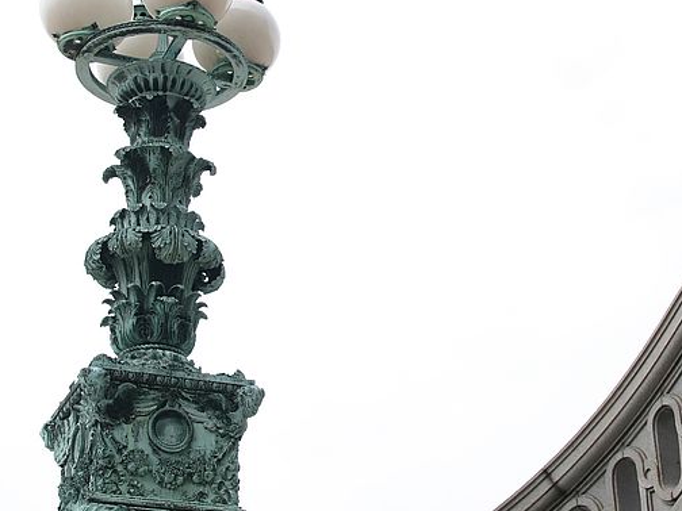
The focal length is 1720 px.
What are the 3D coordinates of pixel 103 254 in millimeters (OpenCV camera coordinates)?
(-1257, -3, 9179)

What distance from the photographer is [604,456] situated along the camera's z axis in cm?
824

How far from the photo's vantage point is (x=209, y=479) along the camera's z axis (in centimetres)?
866

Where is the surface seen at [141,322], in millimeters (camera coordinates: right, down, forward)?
(-1039, 349, 9022)

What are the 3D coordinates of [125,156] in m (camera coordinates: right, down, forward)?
(-1.17, -0.54, 9.38)

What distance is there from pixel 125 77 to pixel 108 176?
0.56m

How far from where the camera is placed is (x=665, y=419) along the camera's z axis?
26.3 feet

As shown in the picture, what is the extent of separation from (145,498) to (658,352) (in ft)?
8.52

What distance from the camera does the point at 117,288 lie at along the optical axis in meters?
9.21

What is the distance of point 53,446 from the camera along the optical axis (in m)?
9.09

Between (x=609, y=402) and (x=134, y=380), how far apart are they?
2352 millimetres

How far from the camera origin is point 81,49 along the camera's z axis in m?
9.63

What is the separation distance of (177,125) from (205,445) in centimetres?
191

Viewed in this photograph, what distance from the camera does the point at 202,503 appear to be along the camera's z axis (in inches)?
339

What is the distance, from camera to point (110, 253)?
30.0 ft

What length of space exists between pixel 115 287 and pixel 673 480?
10.3ft

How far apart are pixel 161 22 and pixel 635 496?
3.53m

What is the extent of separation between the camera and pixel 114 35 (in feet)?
30.7
